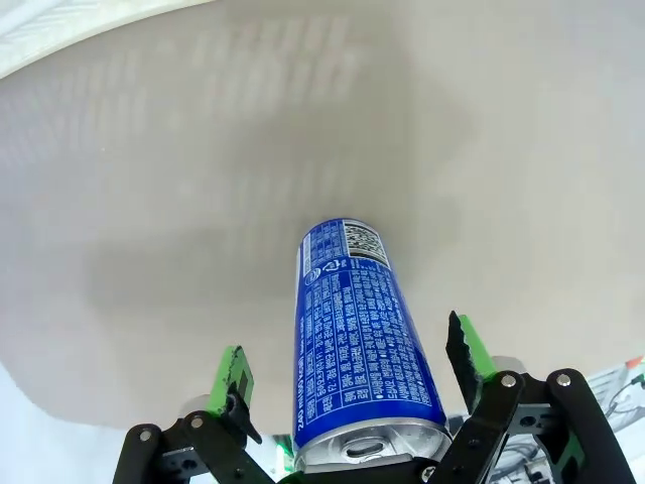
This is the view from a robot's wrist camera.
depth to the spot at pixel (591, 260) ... 227 millimeters
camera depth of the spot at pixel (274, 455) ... 423 millimeters
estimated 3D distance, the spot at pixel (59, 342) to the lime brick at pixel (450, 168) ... Not found
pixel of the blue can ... (359, 334)
